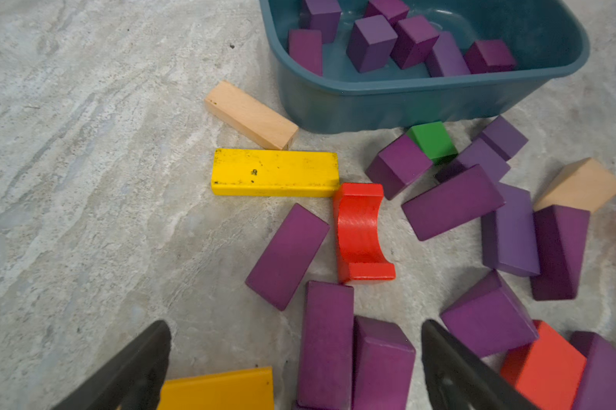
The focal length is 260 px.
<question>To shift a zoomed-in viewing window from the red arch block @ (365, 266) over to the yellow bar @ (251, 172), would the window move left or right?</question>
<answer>left</answer>
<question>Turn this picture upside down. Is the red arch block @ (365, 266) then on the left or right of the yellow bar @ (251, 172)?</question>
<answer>left</answer>
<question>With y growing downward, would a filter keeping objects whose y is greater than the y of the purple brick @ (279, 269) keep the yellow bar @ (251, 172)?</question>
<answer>no</answer>
